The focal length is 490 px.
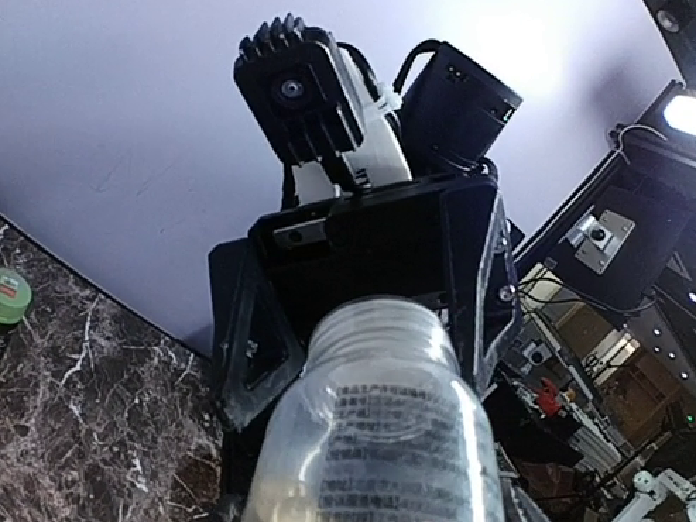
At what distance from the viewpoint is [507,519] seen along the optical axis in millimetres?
76

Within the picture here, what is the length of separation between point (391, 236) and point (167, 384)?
0.522m

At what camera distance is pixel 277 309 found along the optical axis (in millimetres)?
209

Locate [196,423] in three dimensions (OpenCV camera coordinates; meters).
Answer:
(-0.200, 0.215, 0.595)

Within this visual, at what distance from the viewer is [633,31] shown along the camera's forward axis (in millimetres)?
666

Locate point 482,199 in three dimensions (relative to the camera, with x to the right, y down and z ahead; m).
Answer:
(0.048, -0.022, 0.170)

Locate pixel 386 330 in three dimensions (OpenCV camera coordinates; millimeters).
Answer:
(9, 16, 111)

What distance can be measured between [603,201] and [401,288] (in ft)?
2.430

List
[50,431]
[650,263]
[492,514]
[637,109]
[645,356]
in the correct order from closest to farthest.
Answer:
[492,514]
[50,431]
[650,263]
[637,109]
[645,356]

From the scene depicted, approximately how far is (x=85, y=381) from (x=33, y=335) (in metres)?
0.085

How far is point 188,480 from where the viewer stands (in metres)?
0.506

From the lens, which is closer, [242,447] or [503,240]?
[503,240]

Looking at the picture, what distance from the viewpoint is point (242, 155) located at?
2.212 feet

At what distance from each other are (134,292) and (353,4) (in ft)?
1.798

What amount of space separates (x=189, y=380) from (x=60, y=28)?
1.777 feet

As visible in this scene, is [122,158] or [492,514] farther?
[122,158]

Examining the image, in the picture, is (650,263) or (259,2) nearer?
(259,2)

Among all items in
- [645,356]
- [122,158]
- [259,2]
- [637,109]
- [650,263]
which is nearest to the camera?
[259,2]

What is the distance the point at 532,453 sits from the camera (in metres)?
3.341

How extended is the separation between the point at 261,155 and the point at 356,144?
0.527 m

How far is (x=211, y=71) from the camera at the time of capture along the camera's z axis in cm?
61.6

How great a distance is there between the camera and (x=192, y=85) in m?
0.620

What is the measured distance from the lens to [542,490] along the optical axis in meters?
3.220
